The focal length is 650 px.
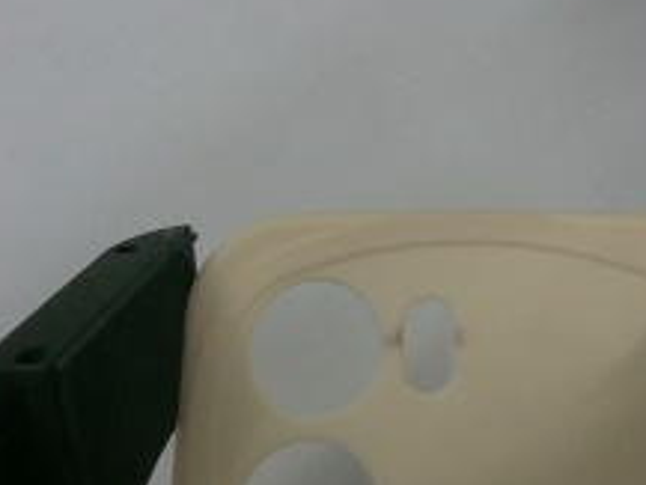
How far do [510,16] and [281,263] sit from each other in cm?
18.4

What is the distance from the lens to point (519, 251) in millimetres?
82

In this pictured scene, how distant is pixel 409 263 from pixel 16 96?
0.574ft

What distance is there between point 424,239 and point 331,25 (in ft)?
0.542

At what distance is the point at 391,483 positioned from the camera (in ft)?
0.280

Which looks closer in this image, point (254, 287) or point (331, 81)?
point (254, 287)

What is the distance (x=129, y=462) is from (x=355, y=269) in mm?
35

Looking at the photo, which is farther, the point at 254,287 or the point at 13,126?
the point at 13,126

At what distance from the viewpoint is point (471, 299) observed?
0.083 meters

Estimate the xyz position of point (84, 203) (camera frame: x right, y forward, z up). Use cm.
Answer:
(-6.7, 19.5, 1.1)

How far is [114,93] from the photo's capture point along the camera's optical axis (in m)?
0.215

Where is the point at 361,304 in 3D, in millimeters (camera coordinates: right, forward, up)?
(11, 177, -17)

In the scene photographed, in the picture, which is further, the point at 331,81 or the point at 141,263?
the point at 331,81

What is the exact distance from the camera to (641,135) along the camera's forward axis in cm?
20.4

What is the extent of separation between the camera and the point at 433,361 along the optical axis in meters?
0.169

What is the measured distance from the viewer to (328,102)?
0.696 feet

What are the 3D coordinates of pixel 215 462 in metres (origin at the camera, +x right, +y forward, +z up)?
(-0.014, 0.089, -0.029)

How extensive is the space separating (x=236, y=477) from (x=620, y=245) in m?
0.059

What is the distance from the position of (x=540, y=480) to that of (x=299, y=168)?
134 mm

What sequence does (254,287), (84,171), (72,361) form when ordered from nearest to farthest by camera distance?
(72,361), (254,287), (84,171)

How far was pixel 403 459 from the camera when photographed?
8.5cm

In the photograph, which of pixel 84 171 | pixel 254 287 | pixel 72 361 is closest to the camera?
pixel 72 361

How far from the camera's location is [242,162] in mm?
201
